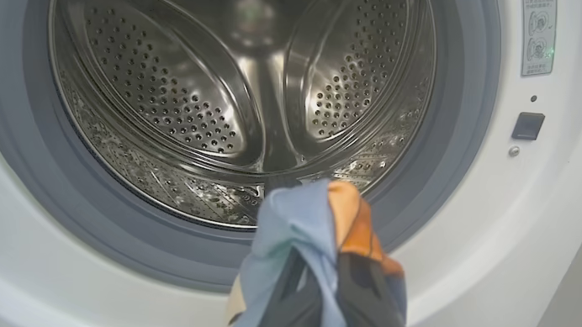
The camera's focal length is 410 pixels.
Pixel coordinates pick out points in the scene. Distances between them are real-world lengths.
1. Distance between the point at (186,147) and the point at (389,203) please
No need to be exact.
43 centimetres
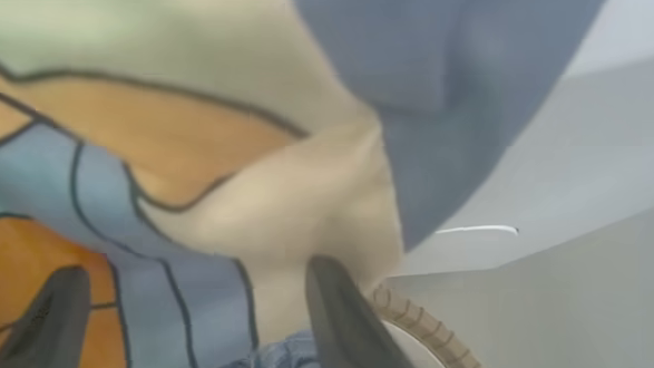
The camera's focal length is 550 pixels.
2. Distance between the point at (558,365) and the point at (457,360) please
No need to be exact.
23 centimetres
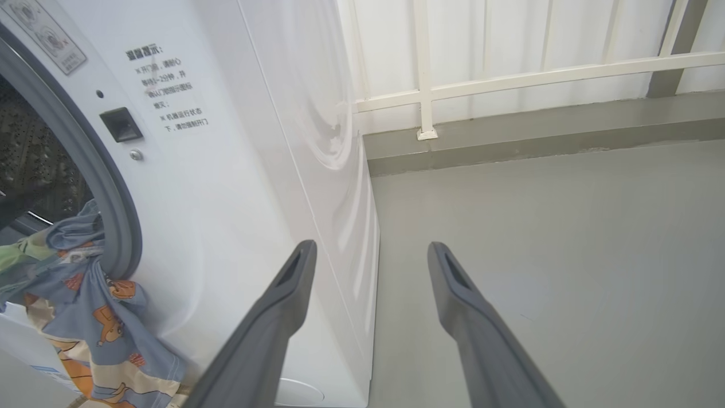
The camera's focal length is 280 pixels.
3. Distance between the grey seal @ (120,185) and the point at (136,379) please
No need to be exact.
24 centimetres
